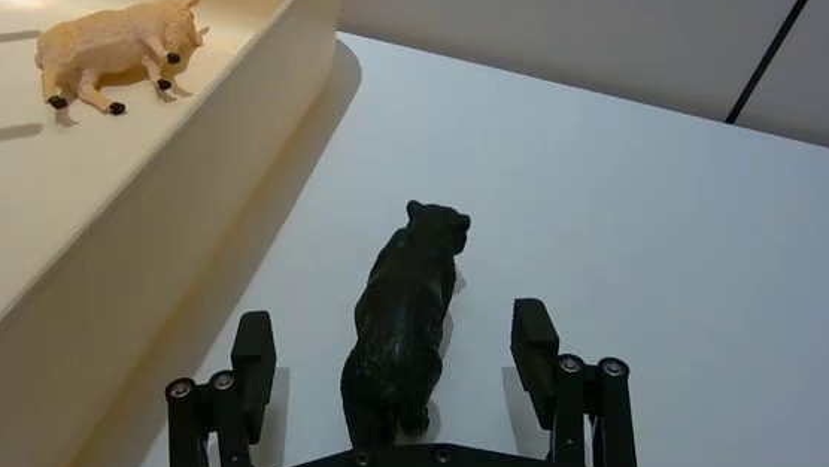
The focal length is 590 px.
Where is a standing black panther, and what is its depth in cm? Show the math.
Location: (406, 312)
Edge pixels: (354, 318), (443, 336)
Size in the image = sqrt((443 - 354)^2 + (336 - 318)^2) = 91 px
True size: about 2.6 cm
Distance from the camera = focal length * true size / size in the image = 590 * 2.6 / 91 = 16.9 cm
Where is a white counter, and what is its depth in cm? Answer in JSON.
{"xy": [649, 200], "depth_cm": 26.9}
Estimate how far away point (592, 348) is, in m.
0.215
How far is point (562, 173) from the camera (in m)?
0.278
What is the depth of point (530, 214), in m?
0.259
